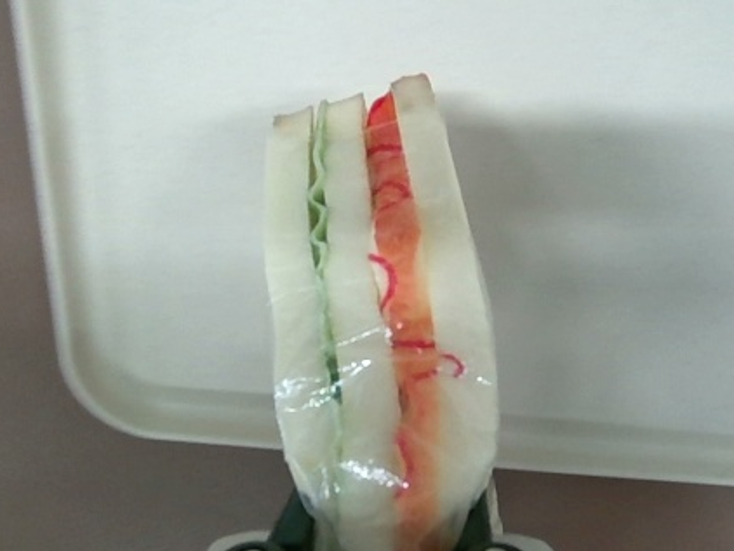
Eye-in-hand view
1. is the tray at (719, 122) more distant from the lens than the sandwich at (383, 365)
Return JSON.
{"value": true}
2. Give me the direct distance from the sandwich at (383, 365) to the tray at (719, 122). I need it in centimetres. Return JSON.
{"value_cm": 15.9}
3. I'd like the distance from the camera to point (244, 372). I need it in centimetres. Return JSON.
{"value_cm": 27.5}
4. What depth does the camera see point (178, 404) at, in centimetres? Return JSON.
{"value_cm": 28.5}
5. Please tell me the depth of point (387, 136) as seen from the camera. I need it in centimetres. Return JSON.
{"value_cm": 16.1}
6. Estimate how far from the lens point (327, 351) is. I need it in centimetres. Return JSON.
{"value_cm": 13.7}
